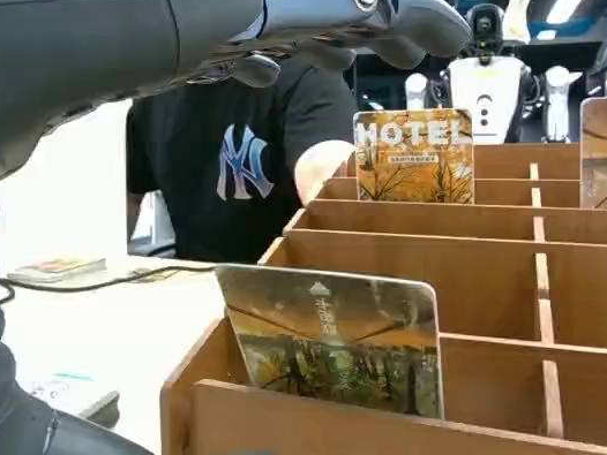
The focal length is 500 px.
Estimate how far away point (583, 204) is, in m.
0.187
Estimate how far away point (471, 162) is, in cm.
20.2
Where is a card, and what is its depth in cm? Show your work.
Location: (416, 149)
Edges: (356, 156), (473, 156)
Size in the image = 473 − 356 = 117 px
True size ≈ 4.9 cm
Depth = focal length × true size / size in the image = 500 × 4.9 / 117 = 20.9 cm
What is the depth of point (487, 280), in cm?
16.8
